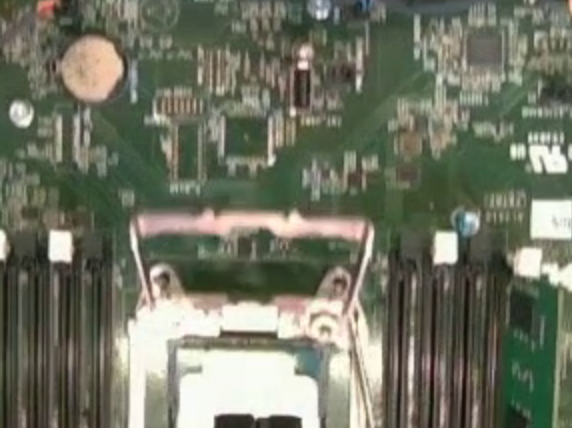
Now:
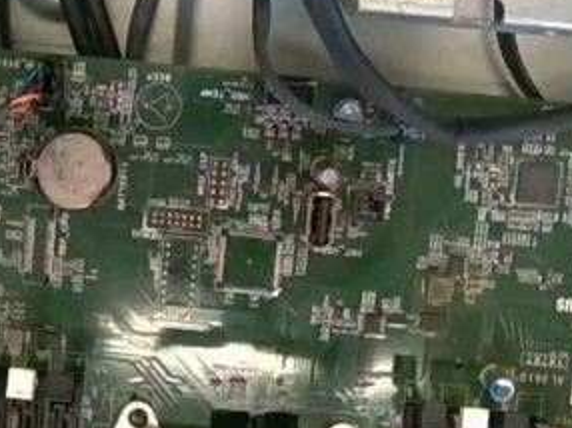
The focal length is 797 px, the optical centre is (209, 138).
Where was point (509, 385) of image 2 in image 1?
[474, 220]
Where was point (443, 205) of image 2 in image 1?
[405, 74]
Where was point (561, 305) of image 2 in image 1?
[514, 151]
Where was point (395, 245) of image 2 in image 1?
[368, 111]
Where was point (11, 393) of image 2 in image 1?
[52, 256]
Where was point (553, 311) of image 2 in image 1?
[507, 157]
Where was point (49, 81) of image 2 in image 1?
out of view
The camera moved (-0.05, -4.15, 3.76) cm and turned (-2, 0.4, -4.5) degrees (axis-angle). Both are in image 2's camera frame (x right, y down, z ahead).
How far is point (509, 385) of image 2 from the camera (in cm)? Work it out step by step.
Same point in image 1: (474, 220)
Lens distortion: small
With the camera's turn undone = (474, 220) rotated by (2, -0.4, 4.5) degrees = (461, 212)
Disparity in y = 212 − 385 = -173 px
Pixels from centre = 212 − 138 = 74 px
Depth = (focal length × move down − pixels from centre × move ahead) / disparity = (797 × (-4.15) − 74 × 3.76) / (-173) = (-3307.55 − 278.24) / (-173) = -3585.79 / (-173) = 20.7 cm
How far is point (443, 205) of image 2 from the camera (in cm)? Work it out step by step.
Same point in image 1: (405, 74)
Lens distortion: small
With the camera's turn undone = (405, 74) rotated by (2, -0.4, 4.5) degrees = (405, 61)
Disparity in y = 61 − 205 = -144 px
Pixels from centre = 61 − 138 = -77 px
Depth = (focal length × move down − pixels from centre × move ahead) / disparity = (797 × (-4.15) − (-77) × 3.76) / (-144) = (-3307.55 − (-289.52)) / (-144) = -3018.03 / (-144) = 21.0 cm
